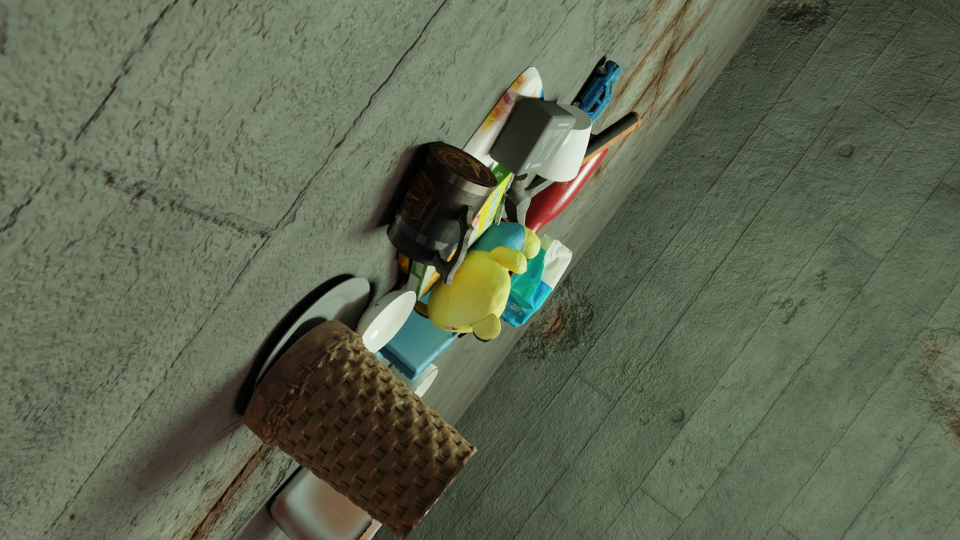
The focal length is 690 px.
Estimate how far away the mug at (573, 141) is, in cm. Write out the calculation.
Edges: (579, 108), (552, 182)
True size ~ 11.8 cm
Apparent size = sqrt((579 - 552)**2 + (182 - 108)**2) = 79 px
Distance from the camera = focal length * true size / apparent size = 690 * 11.8 / 79 = 103.1 cm
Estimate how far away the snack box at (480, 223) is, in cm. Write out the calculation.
Edges: (511, 173), (412, 290)
True size ~ 19.9 cm
Apparent size = sqrt((511 - 412)**2 + (290 - 173)**2) = 153 px
Distance from the camera = focal length * true size / apparent size = 690 * 19.9 / 153 = 89.7 cm
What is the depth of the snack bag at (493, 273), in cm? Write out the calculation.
Edges: (510, 222), (459, 333)
True size ~ 21.3 cm
Apparent size = sqrt((510 - 459)**2 + (333 - 222)**2) = 122 px
Distance from the camera = focal length * true size / apparent size = 690 * 21.3 / 122 = 120.5 cm
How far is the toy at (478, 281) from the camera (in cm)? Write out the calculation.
Edges: (534, 233), (443, 330)
True size ~ 19.1 cm
Apparent size = sqrt((534 - 443)**2 + (330 - 233)**2) = 133 px
Distance from the camera = focal length * true size / apparent size = 690 * 19.1 / 133 = 99.1 cm
